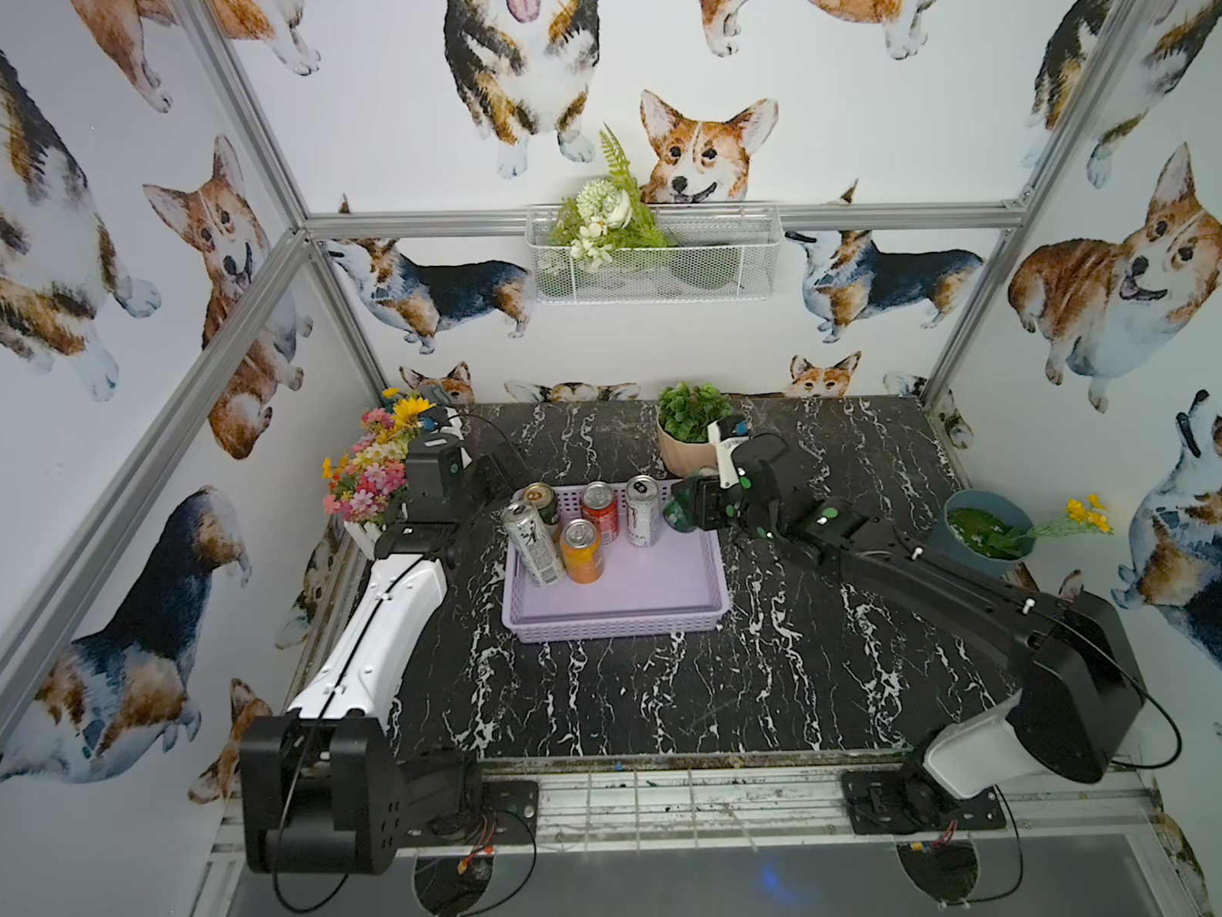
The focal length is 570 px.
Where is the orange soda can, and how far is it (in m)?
(581, 547), 0.895 m
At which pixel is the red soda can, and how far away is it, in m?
(599, 504), 0.943 m
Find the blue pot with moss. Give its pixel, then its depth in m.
(1019, 525), 0.915 m
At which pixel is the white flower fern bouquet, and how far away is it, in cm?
(609, 214), 78.9 cm
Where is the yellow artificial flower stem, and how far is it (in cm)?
(1081, 515), 82.5 cm
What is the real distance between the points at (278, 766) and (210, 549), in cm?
46.1
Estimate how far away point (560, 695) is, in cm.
85.7
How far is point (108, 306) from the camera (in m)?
0.60
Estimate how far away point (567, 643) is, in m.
0.90
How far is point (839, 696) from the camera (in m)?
0.85
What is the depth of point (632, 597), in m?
0.98
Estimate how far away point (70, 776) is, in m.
0.55
